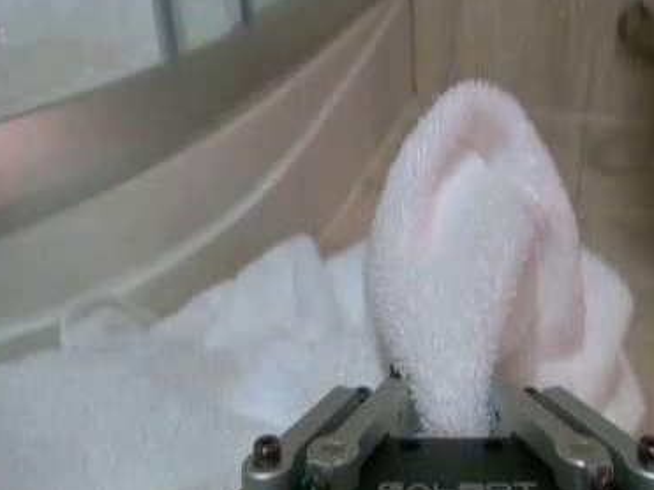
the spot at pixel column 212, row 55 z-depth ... 49.9 cm
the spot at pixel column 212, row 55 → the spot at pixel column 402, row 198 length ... 33.7 cm
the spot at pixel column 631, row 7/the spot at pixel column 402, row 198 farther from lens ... The spot at pixel column 631, row 7
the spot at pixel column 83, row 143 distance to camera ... 44.0 cm
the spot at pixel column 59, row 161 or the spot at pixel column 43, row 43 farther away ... The spot at pixel column 43, row 43
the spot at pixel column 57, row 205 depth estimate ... 43.4 cm
